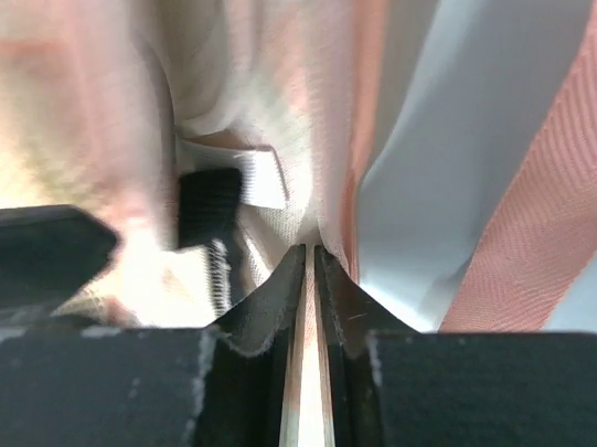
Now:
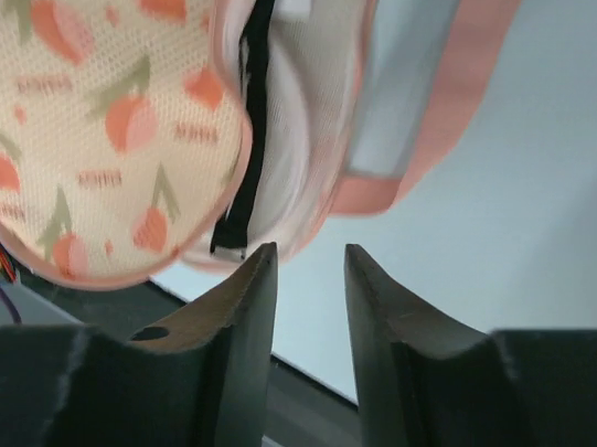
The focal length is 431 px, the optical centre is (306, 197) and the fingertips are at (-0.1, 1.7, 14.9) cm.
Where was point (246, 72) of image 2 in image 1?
[225, 264]
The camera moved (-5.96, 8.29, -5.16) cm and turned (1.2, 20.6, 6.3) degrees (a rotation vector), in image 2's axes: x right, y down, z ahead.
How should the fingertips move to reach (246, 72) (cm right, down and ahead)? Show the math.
Match in image 1: (225, 264)
Lens distortion: small
Corrected for the turn = (225, 264) rotated by (-1.2, -20.6, -6.3) degrees = (54, 303)
Disparity in y = 303 - 72 = 231 px
Pixels from centre = 303 - 197 = 106 px
Depth = (focal length * move down - pixels from centre * move ahead) / disparity = (431 * 8.29 - 106 * (-5.16)) / 231 = (3572.99 - (-546.96)) / 231 = 4119.95 / 231 = 17.8 cm
Right of the camera = (x - centre x) * depth / focal length = (246 - 306) * 17.8 / 431 = -2.5 cm
Down from the camera = (y - centre y) * depth / focal length = (72 - 197) * 17.8 / 431 = -5.2 cm
From the fingertips = (right, down, depth) - fingertips = (-2.5, -5.2, 17.8) - (-0.1, 1.7, 14.9) = (-2.4, -6.9, 2.9) cm
Is that point where the fingertips would close? no
